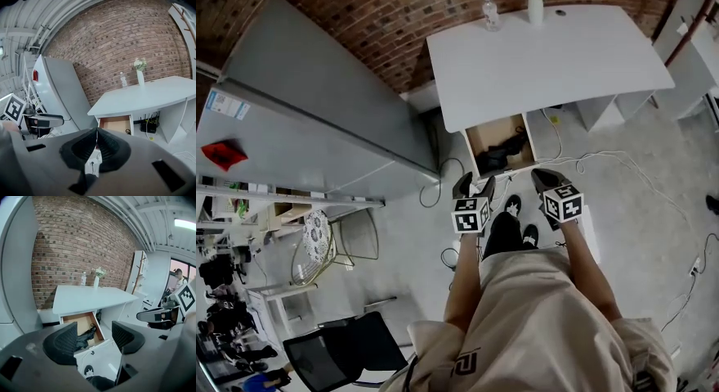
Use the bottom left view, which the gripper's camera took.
The real-world distance between the open drawer @ (81, 320) and the white counter @ (84, 299) is approximately 228 mm.
In camera coordinates, the open drawer @ (81, 320) has a depth of 532 mm.
Along the camera's viewing axis, the spot at pixel (93, 273) is 966 mm out.
